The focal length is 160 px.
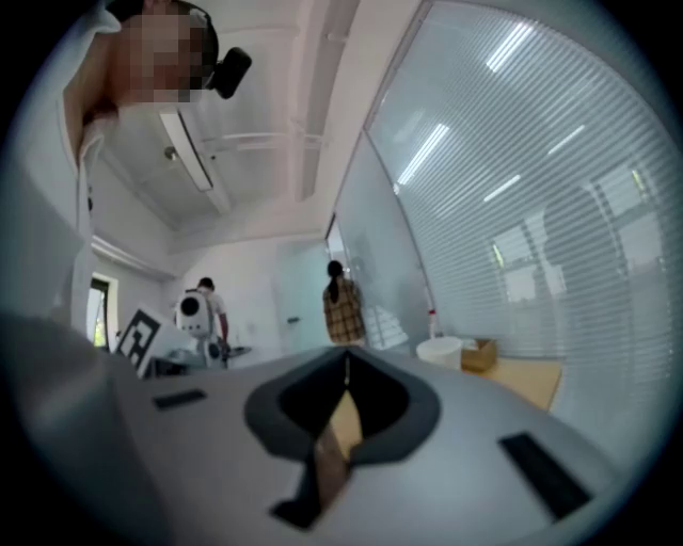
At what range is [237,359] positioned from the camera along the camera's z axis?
6.324ft

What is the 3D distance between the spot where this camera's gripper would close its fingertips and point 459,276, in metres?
0.701

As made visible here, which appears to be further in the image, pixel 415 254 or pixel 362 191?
pixel 362 191

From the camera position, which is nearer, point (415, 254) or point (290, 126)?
point (415, 254)

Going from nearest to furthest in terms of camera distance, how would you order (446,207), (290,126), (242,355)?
(446,207)
(290,126)
(242,355)

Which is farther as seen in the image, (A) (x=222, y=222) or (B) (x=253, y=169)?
(A) (x=222, y=222)

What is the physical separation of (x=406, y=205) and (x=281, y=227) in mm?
2448

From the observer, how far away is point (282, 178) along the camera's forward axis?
258.9 cm

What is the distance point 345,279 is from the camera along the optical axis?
5.747 feet

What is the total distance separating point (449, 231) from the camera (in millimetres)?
616

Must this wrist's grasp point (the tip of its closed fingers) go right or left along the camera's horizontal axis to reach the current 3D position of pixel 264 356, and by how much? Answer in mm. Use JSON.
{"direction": "left", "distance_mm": 1185}

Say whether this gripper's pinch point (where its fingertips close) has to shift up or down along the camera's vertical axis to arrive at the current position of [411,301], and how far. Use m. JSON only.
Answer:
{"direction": "down", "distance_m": 0.137}

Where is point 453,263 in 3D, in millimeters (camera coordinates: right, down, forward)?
(472, -23, 627)

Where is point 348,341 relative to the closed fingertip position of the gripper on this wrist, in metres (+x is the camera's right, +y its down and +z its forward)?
(0.042, 0.702, 1.477)

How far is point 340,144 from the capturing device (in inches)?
57.59

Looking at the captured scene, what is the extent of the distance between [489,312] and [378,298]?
0.859 meters

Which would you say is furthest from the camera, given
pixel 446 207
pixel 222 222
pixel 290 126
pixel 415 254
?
pixel 222 222

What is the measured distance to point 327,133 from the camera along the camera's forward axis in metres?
1.796

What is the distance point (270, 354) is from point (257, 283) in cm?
111.2

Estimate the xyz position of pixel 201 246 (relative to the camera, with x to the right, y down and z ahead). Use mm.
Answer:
(-2583, -401, 2313)

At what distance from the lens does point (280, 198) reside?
9.669 ft

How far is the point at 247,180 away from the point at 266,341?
269.2cm

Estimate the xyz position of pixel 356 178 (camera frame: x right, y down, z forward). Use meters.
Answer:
(0.106, -0.808, 1.321)

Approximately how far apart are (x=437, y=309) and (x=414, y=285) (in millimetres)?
186

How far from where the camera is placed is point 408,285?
3.007ft

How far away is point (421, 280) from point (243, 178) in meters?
3.056

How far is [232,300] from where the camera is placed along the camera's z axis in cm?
219.0
